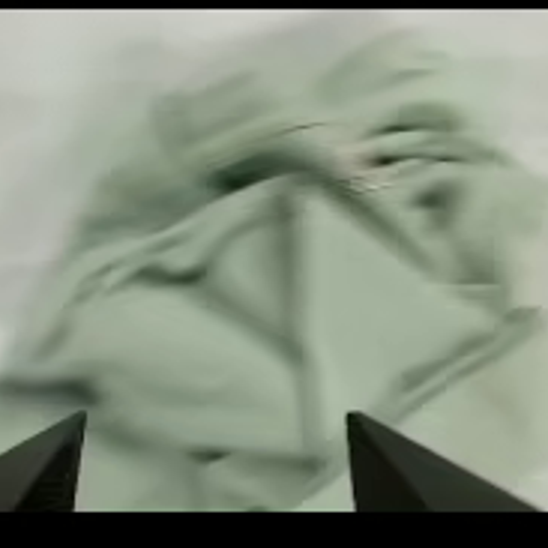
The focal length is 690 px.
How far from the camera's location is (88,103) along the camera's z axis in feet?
0.94

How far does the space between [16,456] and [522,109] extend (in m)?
0.29

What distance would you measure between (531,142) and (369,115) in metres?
0.09

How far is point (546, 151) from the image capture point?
1.156 ft

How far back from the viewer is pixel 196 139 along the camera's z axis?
29.7 centimetres

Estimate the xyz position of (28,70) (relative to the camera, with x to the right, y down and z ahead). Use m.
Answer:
(-0.101, -0.084, 0.279)

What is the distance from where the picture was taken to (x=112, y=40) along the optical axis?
0.29 m

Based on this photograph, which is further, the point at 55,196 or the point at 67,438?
the point at 55,196

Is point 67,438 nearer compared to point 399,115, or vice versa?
point 67,438

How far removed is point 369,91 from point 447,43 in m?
0.05

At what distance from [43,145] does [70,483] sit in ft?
0.51

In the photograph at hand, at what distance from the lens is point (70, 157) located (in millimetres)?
282

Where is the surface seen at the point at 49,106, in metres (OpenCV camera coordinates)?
(-0.093, -0.070, 0.281)

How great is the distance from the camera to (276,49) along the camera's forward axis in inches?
12.30

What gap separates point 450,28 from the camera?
34.2 cm

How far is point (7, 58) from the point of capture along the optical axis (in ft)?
0.91

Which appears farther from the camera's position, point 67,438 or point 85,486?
point 85,486

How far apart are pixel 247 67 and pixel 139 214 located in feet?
0.27

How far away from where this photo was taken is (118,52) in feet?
0.95

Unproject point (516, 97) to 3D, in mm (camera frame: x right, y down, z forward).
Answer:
(117, -85, 349)

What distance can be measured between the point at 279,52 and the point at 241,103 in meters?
0.03
